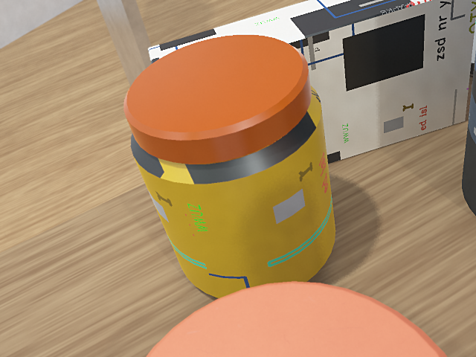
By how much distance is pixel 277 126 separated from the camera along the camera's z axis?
7.31 inches

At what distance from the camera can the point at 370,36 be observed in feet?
0.851

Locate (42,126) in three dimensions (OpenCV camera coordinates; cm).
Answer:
(-69.9, -18.8, 184.3)

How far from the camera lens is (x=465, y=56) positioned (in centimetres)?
28.0

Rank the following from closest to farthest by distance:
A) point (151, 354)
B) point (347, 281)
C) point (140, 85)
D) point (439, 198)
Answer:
point (151, 354) < point (140, 85) < point (347, 281) < point (439, 198)

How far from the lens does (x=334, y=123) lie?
0.288 m

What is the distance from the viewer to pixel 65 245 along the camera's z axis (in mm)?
299

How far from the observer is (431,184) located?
0.277 metres

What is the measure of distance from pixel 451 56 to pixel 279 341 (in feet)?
0.750

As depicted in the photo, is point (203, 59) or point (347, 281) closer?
point (203, 59)

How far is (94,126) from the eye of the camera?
1.770 metres

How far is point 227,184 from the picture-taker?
189 mm

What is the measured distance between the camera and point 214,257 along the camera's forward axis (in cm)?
21.9

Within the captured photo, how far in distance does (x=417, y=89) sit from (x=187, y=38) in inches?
5.13

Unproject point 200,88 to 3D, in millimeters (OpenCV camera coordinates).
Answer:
(-15, -36, 202)

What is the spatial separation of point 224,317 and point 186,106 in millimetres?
104

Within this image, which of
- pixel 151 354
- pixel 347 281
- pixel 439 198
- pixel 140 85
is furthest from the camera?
pixel 439 198

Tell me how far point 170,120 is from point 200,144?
1.7cm

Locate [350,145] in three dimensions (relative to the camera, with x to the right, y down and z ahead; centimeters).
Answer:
(6.6, -1.9, 30.0)

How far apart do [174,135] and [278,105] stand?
0.039 m

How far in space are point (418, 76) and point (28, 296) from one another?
24.2 centimetres

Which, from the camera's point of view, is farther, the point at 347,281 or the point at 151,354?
the point at 347,281

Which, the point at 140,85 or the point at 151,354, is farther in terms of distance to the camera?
the point at 140,85
